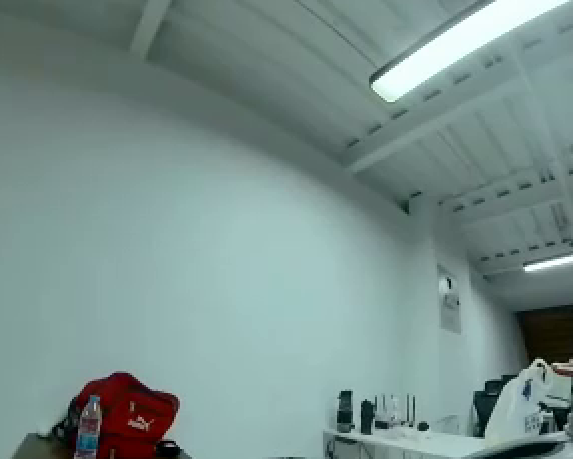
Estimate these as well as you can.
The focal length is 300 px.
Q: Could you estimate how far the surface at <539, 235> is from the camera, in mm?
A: It's about 3472 mm away.
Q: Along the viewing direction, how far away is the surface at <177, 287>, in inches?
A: I'd estimate 51.7 in.
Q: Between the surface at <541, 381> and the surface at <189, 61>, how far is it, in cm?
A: Around 265.0 cm.
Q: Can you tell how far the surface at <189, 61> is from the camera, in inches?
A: 74.7 in from the camera.
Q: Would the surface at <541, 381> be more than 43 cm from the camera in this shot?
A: yes
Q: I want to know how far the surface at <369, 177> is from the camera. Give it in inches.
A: I'd estimate 110.5 in.
